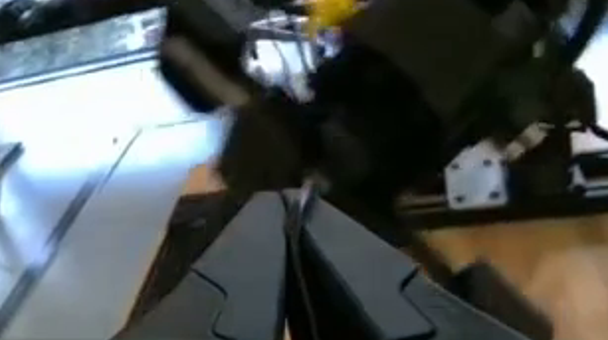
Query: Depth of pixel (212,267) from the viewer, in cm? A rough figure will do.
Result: It's about 8 centimeters away.
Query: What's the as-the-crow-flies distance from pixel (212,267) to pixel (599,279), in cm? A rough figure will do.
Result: About 53 centimeters apart.
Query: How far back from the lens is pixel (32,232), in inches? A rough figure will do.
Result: About 96 inches from the camera.
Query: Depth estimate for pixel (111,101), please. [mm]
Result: Roughly 3403 millimeters from the viewpoint.
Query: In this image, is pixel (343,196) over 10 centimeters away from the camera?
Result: Yes.
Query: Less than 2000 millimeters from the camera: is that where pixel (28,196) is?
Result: No.
